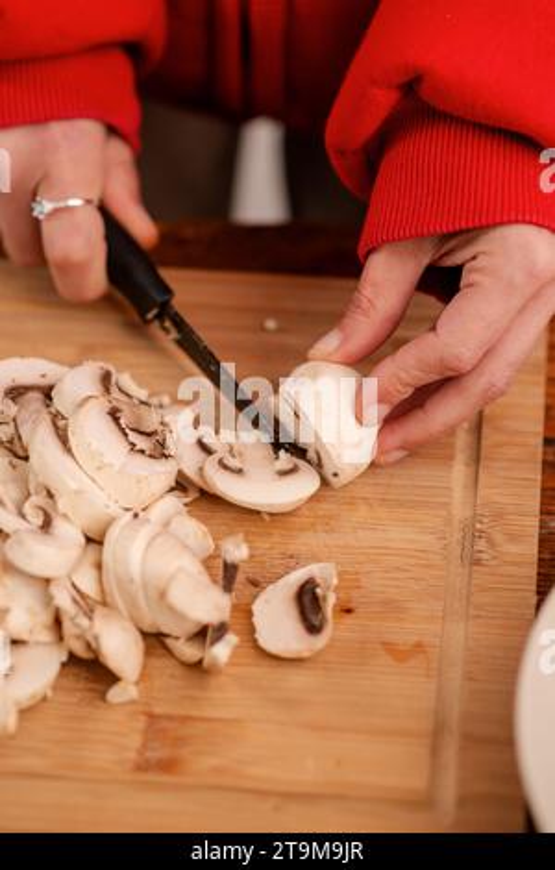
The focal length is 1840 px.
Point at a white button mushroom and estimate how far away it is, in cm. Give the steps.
Position in the image: (330, 419)
Opposite edges: (308, 363), (352, 478)
Size in pixels = sqrt((352 - 308)**2 + (478 - 363)**2) = 123 px
Real size ~ 4.2 cm
Depth = focal length * real size / size in pixels = 1840 * 4.2 / 123 = 62.8 cm
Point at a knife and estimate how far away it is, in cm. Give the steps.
Position in the image: (176, 326)
Opposite edges: (100, 210), (300, 456)
Size in pixels = sqrt((300 - 100)**2 + (456 - 210)**2) = 317 px
Real size ~ 11.8 cm
Depth = focal length * real size / size in pixels = 1840 * 11.8 / 317 = 68.5 cm
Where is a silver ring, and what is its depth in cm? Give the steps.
Position in the image: (58, 206)
Opposite edges: (32, 210), (95, 200)
Size in pixels = sqrt((95 - 32)**2 + (210 - 200)**2) = 64 px
Real size ~ 2.4 cm
Depth = focal length * real size / size in pixels = 1840 * 2.4 / 64 = 69.0 cm
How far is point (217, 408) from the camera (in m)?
0.672
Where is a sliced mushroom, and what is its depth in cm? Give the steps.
Position in the image: (63, 471)
Opposite edges: (19, 402), (102, 537)
Size in pixels = sqrt((102 - 19)**2 + (537 - 402)**2) = 158 px
Real size ~ 5.2 cm
Depth = focal length * real size / size in pixels = 1840 * 5.2 / 158 = 60.6 cm
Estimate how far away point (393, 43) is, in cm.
62.5
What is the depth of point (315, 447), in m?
0.632
